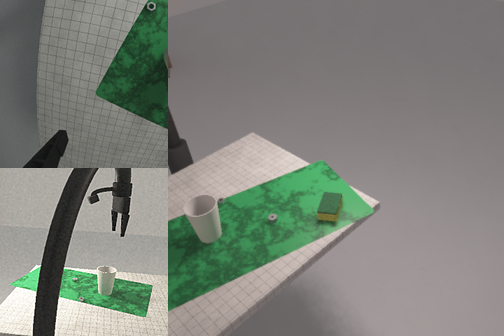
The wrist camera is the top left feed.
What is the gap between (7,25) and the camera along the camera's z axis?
115.4 centimetres

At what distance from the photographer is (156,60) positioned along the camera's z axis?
392mm

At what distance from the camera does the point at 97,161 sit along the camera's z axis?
57.5 cm

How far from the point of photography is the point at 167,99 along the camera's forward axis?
16.76 inches

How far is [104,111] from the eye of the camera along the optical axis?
1.582 ft

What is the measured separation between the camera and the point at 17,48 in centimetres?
120.8

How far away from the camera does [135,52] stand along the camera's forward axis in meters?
0.397

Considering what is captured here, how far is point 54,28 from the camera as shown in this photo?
0.419 metres

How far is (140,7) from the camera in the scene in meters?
0.354
